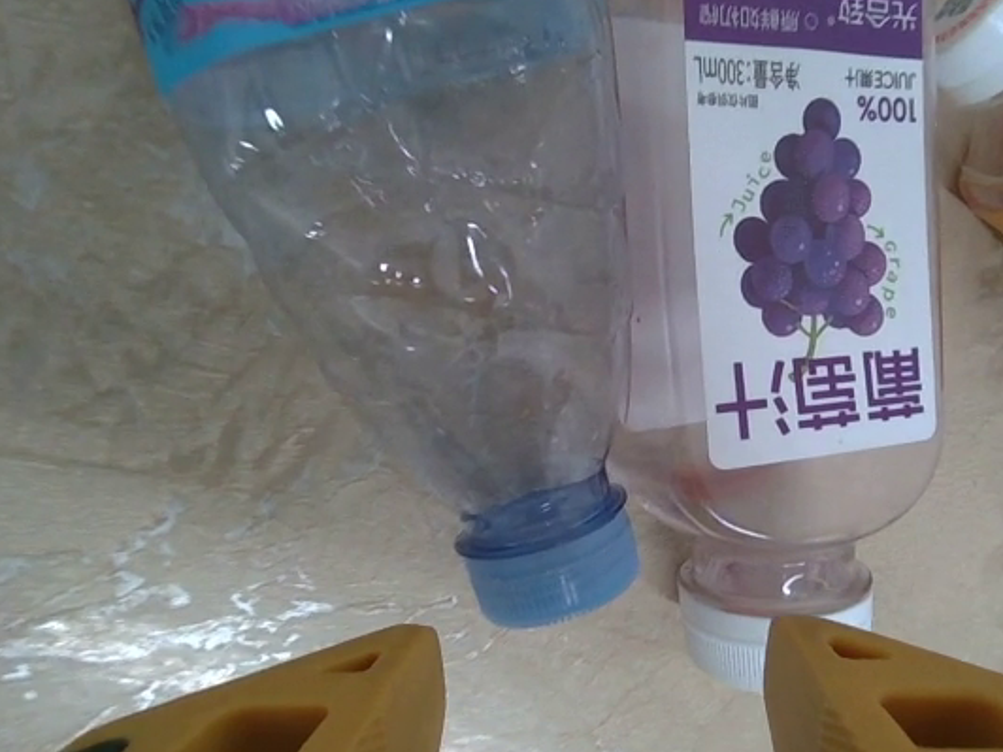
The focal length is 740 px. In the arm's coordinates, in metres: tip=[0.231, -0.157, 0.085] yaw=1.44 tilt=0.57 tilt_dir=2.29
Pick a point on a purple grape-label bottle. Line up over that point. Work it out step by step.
Purple grape-label bottle: at (807, 298)
Going straight down, the gripper lands at: (523, 582)
Offset right in the image ~ 0.053 m
Offset up in the image ~ 0.049 m
Image right, in the arm's axes = (cos(yaw), sin(yaw)) = (cos(1.44), sin(1.44)) = (0.130, 0.991)
Image up, in the arm's axes = (-sin(yaw), cos(yaw)) = (-0.991, 0.130)
Move = offset right * image right + offset up * image up = 0.053 * (0.130, 0.991) + 0.049 * (-0.991, 0.130) = (-0.042, 0.059) m
Goal = tip + move = (0.231, -0.157) + (-0.042, 0.059) = (0.189, -0.098) m
Length of the move = sqrt((-0.042)**2 + 0.059**2) = 0.072 m
Lined up already (within 0.02 m)? 0.072 >= 0.02, so no
